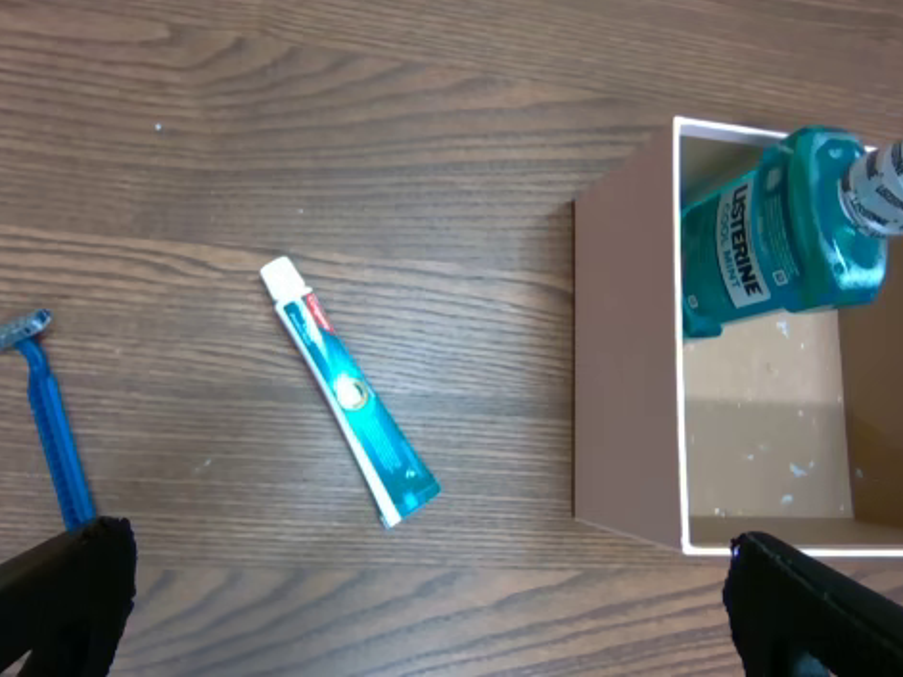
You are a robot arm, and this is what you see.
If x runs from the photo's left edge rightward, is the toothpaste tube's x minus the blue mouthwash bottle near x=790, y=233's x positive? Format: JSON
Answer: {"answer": "no"}
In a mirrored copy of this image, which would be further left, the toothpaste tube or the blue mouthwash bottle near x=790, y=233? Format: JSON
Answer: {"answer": "the blue mouthwash bottle"}
